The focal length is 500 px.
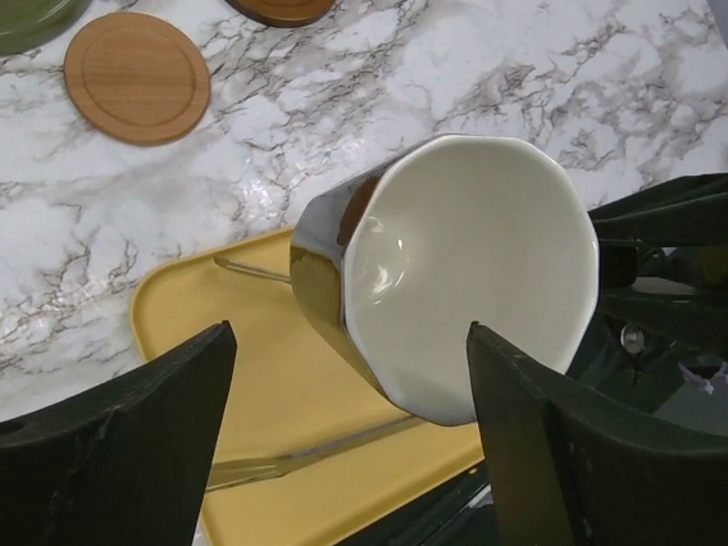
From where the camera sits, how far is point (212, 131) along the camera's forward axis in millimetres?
358

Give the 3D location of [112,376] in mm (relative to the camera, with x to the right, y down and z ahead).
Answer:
(-161, 66, 321)

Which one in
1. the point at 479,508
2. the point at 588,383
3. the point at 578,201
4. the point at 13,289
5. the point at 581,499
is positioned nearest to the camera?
the point at 581,499

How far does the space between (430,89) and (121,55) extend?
23.9cm

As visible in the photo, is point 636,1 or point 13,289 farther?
point 636,1

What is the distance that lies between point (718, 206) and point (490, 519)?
34.7 cm

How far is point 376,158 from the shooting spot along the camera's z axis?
40.4 centimetres

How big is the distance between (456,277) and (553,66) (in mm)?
380

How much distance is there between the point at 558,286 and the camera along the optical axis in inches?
6.43

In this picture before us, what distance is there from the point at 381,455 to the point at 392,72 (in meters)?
0.308

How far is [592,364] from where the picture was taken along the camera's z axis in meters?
0.467

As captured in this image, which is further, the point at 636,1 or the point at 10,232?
the point at 636,1

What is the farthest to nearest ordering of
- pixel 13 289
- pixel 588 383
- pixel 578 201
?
1. pixel 588 383
2. pixel 13 289
3. pixel 578 201

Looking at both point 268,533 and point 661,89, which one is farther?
point 661,89

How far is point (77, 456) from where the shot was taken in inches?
2.82

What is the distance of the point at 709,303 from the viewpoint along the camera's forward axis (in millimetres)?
151

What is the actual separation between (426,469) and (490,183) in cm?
29.1

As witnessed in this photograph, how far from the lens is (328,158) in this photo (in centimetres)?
38.9

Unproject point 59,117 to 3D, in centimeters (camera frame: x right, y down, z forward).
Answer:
(-19.6, -10.0, 32.3)

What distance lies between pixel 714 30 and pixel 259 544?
0.723 metres

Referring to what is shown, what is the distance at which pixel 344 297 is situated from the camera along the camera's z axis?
0.126 meters

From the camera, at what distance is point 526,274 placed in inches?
6.85

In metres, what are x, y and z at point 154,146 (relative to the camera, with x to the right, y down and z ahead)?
(-0.143, -0.086, 0.342)
